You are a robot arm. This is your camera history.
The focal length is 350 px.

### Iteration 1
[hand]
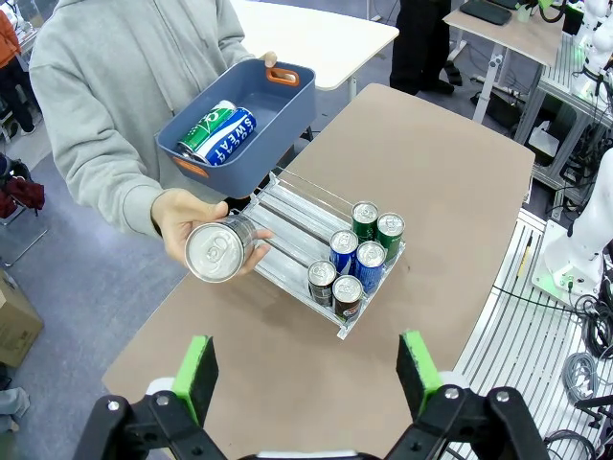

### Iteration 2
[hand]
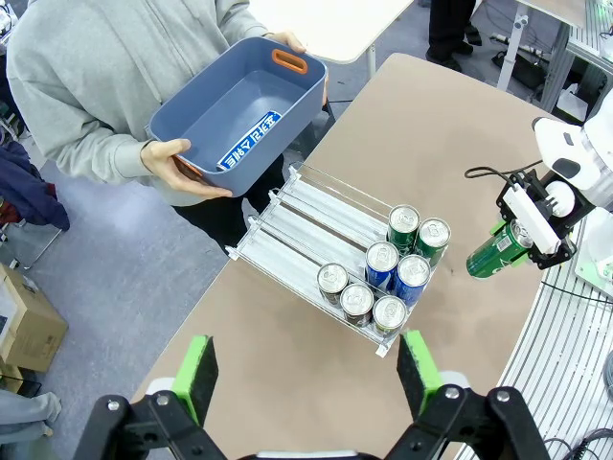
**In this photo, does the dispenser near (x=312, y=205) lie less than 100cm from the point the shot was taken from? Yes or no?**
Yes.

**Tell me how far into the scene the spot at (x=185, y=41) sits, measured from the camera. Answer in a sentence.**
From the viewpoint of this photo, the spot at (x=185, y=41) is 54.2cm away.

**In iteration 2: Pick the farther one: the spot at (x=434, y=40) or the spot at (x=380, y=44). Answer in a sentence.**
When the spot at (x=434, y=40) and the spot at (x=380, y=44) are compared by camera distance, the farther is the spot at (x=380, y=44).

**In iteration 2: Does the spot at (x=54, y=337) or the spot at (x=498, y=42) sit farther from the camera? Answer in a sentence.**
Between the spot at (x=54, y=337) and the spot at (x=498, y=42), the one lying at greater depth is the spot at (x=498, y=42).

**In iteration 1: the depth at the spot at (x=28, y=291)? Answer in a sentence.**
The distance between the lens and the spot at (x=28, y=291) is 175.2cm.

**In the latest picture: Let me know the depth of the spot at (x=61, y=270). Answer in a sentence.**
The distance between the lens and the spot at (x=61, y=270) is 189.0cm.

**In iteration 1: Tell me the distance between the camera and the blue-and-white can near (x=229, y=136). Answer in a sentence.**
The photo places the blue-and-white can near (x=229, y=136) at a depth of 58.3cm.

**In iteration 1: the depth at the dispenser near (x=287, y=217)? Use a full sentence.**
The distance between the camera and the dispenser near (x=287, y=217) comes out to 81.6cm.

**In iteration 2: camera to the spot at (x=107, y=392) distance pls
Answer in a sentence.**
From where the picture was taken, the spot at (x=107, y=392) is about 149.5cm away.

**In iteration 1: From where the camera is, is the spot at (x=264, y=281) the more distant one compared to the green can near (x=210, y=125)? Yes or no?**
Yes.

